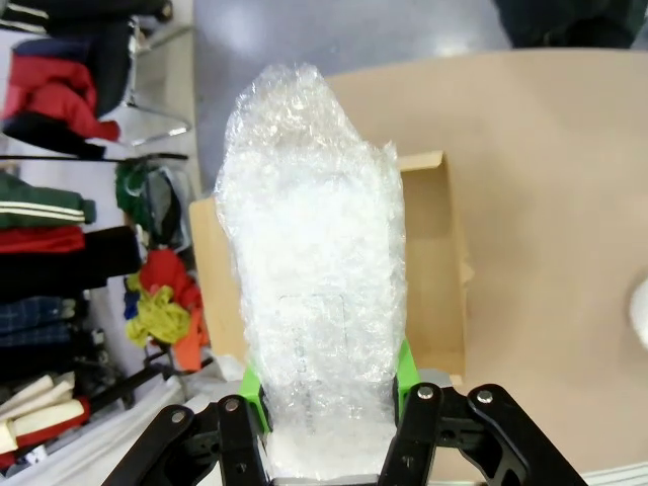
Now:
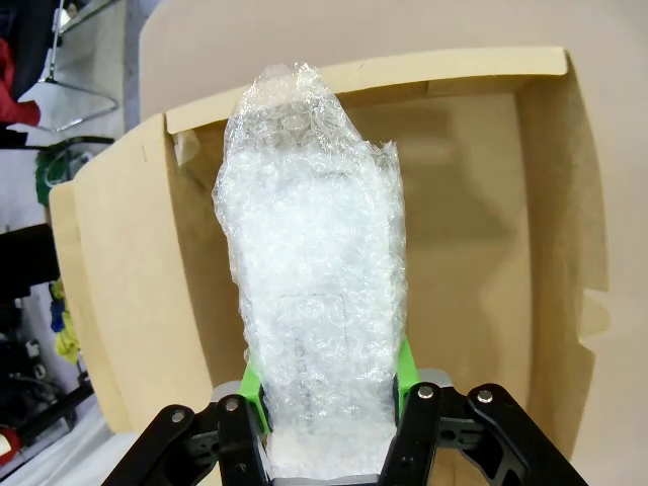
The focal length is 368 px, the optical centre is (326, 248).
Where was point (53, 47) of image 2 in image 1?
[131, 74]
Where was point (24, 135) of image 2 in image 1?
[103, 148]
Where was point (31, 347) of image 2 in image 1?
[97, 335]
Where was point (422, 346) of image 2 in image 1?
hidden
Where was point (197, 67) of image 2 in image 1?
hidden
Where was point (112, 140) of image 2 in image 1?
[186, 157]
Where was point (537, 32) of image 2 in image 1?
[463, 123]
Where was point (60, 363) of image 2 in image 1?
[123, 350]
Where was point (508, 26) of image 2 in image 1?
[447, 121]
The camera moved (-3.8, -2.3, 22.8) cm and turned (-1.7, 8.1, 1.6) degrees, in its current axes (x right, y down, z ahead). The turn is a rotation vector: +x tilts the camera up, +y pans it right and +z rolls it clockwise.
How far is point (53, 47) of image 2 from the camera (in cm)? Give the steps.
Match in image 1: (131, 74)
Lens distortion: too large to triangulate
Depth by eye ≈ 89.3 cm
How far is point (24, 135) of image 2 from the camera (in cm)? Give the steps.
Match in image 1: (103, 148)
Lens distortion: too large to triangulate
Depth by eye ≈ 115.3 cm
